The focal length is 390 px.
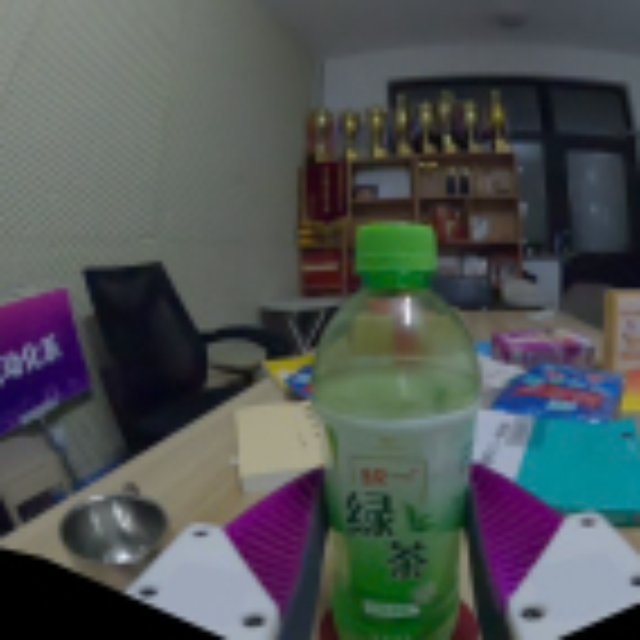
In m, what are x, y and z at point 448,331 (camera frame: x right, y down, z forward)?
(0.037, 0.003, 0.110)

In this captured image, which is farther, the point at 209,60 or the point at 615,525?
the point at 209,60

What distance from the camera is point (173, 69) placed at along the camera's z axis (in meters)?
1.671

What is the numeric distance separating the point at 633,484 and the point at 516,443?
13.7 cm

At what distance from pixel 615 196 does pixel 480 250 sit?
4.839ft

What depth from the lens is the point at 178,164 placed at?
1865 mm

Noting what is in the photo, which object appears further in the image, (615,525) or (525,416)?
(525,416)

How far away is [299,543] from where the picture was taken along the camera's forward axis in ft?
0.311

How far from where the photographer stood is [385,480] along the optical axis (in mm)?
106

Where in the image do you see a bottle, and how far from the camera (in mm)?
(394, 443), 103 mm

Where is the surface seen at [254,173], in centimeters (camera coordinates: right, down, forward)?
(-48.7, -100.8, 260.3)

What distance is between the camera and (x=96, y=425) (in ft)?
4.575

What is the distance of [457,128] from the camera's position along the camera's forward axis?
3.017 metres

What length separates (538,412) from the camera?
0.418 metres

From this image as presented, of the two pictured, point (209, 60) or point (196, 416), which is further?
point (209, 60)

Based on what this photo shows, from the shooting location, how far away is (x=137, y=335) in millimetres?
1264

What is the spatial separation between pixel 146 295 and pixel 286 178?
2009mm

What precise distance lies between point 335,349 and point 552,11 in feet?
12.139
